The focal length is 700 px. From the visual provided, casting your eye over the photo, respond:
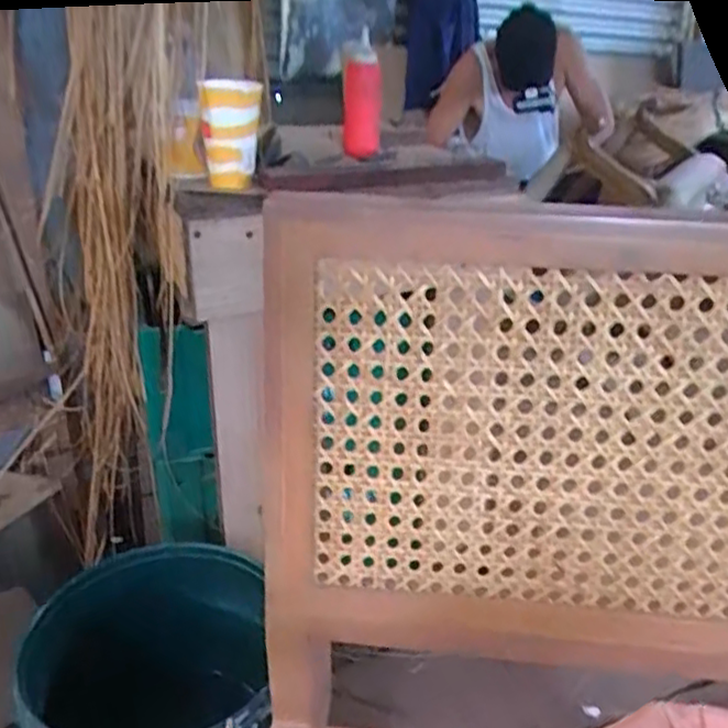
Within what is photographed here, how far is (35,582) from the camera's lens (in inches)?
48.52

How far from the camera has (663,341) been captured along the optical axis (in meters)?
0.436

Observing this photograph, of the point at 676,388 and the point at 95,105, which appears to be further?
the point at 95,105

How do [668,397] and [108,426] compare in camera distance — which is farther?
[108,426]

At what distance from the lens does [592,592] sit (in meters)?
0.483

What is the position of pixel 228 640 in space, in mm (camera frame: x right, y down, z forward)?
(-182, 370, 939)

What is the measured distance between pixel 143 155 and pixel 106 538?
2.102 ft

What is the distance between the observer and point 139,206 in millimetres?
896

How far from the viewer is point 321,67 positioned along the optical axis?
272.7cm

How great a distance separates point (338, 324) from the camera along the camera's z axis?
17.80 inches

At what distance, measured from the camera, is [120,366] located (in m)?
0.952

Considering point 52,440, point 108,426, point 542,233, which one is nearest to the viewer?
point 542,233

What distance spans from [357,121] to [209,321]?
41.9cm

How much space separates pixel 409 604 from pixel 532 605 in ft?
0.283

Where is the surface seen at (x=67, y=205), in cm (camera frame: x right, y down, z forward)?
(-38.5, -20.6, 91.0)

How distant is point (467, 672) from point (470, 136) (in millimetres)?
1841

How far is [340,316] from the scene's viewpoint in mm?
449

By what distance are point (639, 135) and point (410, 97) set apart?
0.928 m

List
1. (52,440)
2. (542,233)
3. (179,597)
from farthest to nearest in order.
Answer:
(52,440) > (179,597) > (542,233)

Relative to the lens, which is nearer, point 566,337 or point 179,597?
point 566,337

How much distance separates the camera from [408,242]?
0.432 m

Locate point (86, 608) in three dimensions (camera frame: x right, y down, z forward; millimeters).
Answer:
(-355, 313, 896)

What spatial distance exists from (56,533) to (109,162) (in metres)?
0.704
